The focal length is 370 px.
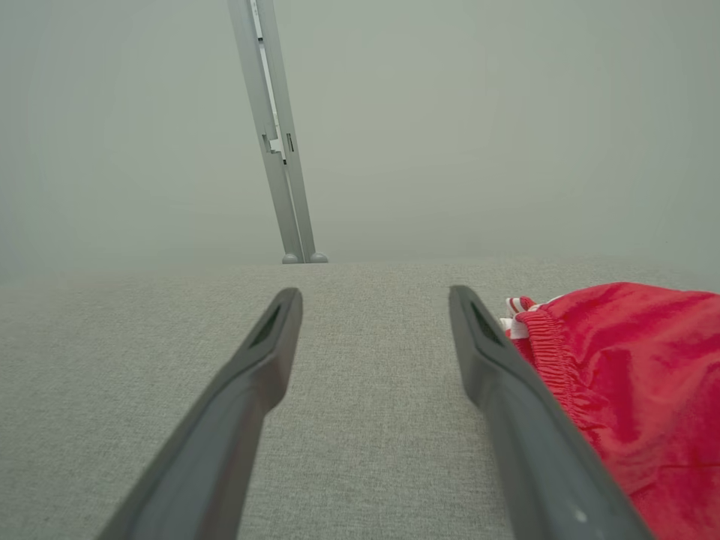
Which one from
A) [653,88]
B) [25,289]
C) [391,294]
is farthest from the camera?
[653,88]

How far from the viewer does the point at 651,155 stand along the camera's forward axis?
0.654 m

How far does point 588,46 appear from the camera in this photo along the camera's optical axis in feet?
1.943

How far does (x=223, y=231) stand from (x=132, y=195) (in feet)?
0.739

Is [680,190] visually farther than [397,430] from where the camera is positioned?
Yes

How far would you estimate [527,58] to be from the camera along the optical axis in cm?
61.3

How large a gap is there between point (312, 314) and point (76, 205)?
0.831 metres

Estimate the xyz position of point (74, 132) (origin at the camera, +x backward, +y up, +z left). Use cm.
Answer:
(-79.3, 30.2, 62.6)

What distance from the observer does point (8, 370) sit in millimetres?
356

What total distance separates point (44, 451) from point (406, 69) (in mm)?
698

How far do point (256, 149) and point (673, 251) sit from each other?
2.845 ft

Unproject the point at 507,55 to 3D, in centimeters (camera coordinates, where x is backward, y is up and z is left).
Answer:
(-61.7, 36.2, -24.9)

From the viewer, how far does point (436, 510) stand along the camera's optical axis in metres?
0.209

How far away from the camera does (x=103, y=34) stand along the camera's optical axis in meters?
0.692

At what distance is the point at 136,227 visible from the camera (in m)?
0.886

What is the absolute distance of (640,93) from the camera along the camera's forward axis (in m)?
0.612

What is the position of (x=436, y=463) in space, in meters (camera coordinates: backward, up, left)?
(-0.232, -0.122, -0.048)

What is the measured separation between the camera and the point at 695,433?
17.6 cm

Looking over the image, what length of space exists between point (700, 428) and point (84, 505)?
35.7 centimetres

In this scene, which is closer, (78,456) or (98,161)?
(78,456)

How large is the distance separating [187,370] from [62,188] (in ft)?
2.699

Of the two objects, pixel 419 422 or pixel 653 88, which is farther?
pixel 653 88

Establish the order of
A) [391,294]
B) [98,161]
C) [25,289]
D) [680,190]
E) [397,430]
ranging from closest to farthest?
[397,430]
[391,294]
[25,289]
[680,190]
[98,161]
